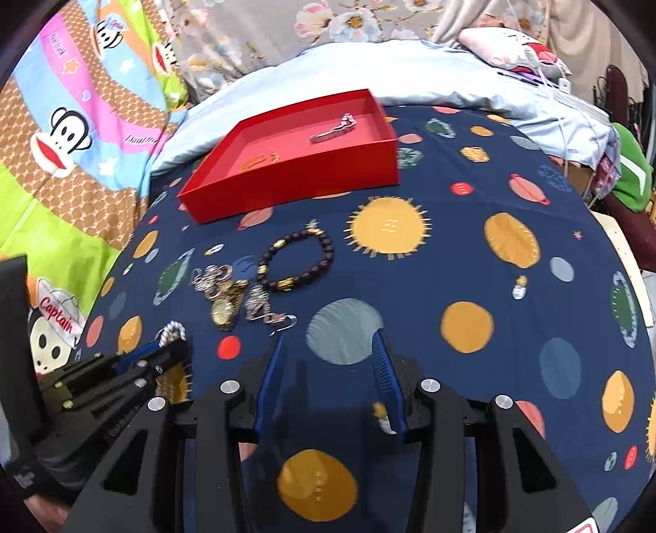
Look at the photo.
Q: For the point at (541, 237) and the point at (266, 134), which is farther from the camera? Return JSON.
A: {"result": "point at (266, 134)"}
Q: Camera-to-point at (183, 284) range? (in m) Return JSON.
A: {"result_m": 0.228}
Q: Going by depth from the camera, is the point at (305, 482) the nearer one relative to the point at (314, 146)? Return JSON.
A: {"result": true}
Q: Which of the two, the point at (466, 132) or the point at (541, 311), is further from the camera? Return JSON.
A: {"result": "point at (466, 132)"}
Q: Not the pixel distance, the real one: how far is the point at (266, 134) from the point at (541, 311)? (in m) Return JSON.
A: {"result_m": 0.470}
